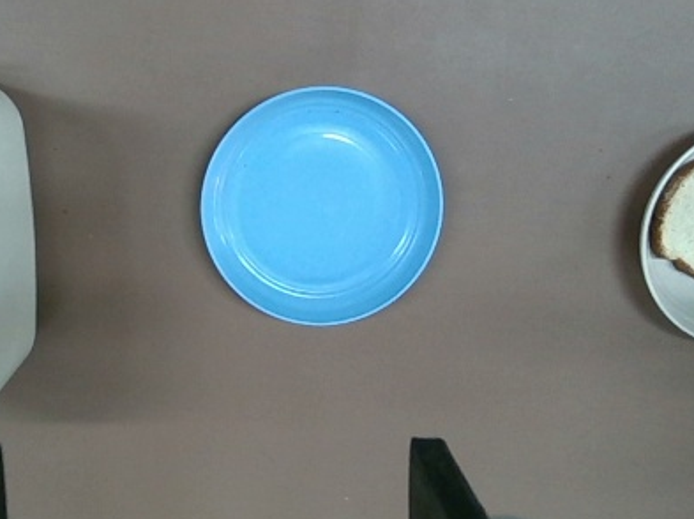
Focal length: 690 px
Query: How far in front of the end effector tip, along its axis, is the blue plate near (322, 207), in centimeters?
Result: 41.5
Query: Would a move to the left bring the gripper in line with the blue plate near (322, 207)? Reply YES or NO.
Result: NO
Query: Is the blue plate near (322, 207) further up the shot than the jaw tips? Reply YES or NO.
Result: YES
